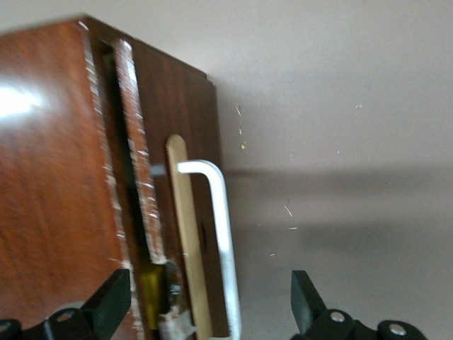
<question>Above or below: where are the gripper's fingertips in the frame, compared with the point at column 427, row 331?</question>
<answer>above</answer>
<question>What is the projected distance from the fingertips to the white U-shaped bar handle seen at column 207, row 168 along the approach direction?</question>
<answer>39 millimeters</answer>
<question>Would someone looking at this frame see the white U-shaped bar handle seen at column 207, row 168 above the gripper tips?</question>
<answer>yes</answer>
